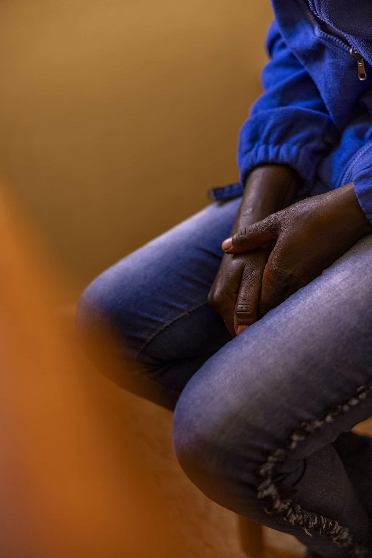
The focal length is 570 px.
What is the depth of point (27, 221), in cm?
101.5
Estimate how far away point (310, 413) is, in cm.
54.6
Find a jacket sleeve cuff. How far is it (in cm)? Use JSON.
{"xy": [281, 158], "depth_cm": 70.1}
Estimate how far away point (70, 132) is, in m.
0.993
